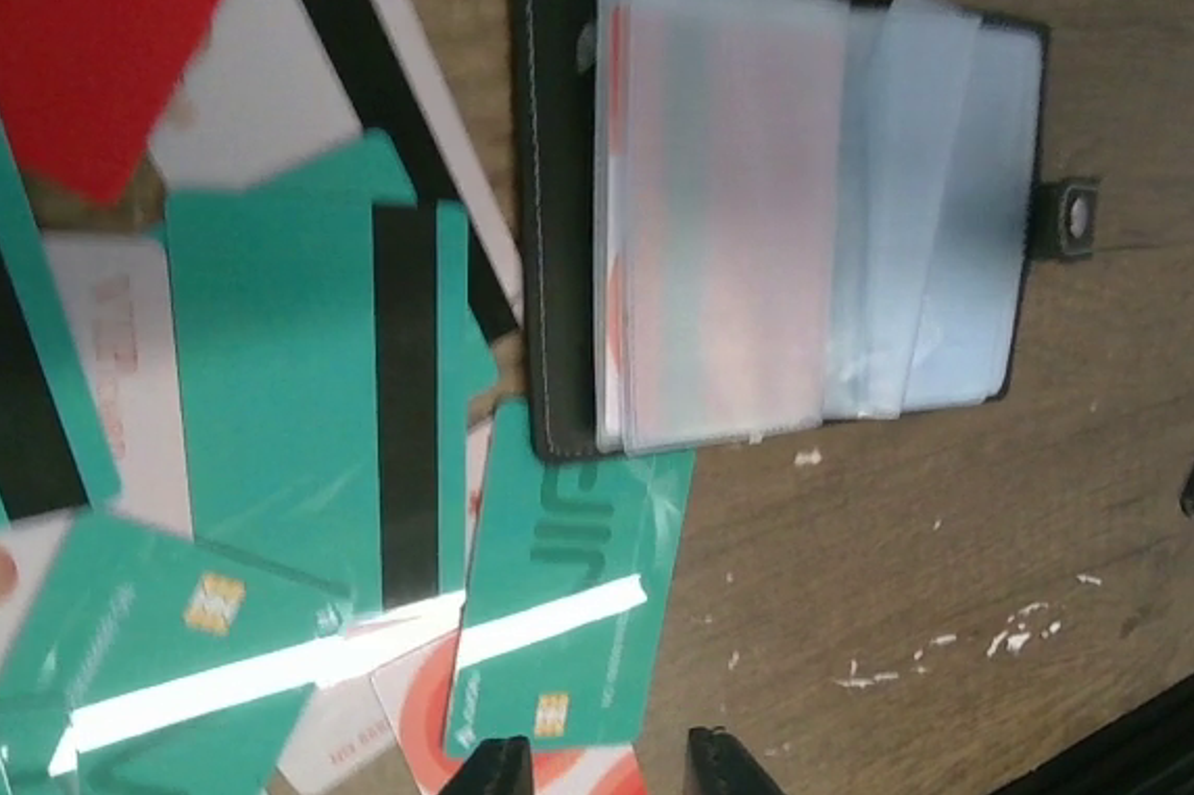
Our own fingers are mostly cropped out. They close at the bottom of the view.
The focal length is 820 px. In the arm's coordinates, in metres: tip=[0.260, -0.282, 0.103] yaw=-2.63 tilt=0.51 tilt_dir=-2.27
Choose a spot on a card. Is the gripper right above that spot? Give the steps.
Card: at (577, 539)
Spot straight below the gripper: (408, 549)
Offset right in the image: about 0.040 m
Offset up in the image: about -0.006 m
Image right, in the arm's axes = (cos(yaw), sin(yaw)) = (cos(-2.63), sin(-2.63)) = (-0.872, -0.490)
Image up, in the arm's axes = (-sin(yaw), cos(yaw)) = (0.490, -0.872)
Move = offset right * image right + offset up * image up = 0.040 * (-0.872, -0.490) + (-0.006) * (0.490, -0.872) = (-0.038, -0.014) m
New position = tip + move = (0.260, -0.282) + (-0.038, -0.014) = (0.222, -0.296) m
Distance to move = sqrt((-0.038)^2 + (-0.014)^2) = 0.040 m
Lined up (within 0.02 m)? 0.040 >= 0.02, so no
